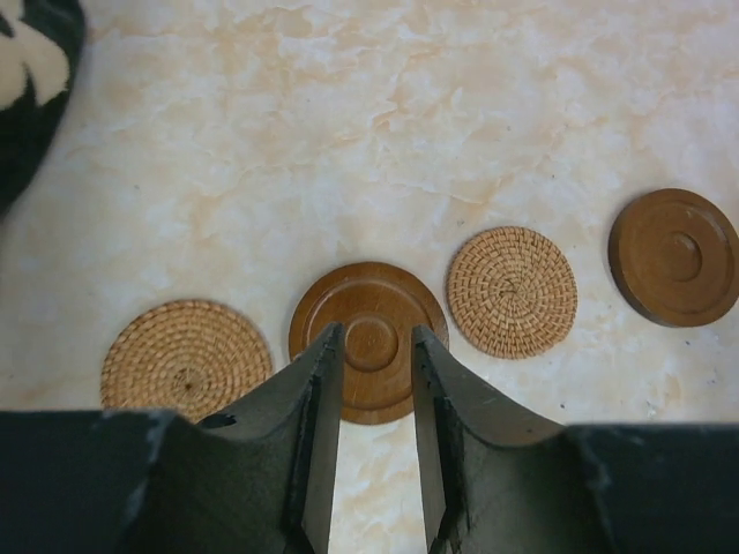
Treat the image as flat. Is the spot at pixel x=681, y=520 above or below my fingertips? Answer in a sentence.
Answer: In the image, the spot at pixel x=681, y=520 is below the fingertips.
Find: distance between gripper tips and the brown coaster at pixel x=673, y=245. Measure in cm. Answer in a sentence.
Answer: The brown coaster at pixel x=673, y=245 is 31 cm away.
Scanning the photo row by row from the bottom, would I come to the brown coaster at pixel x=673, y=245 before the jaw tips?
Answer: No.
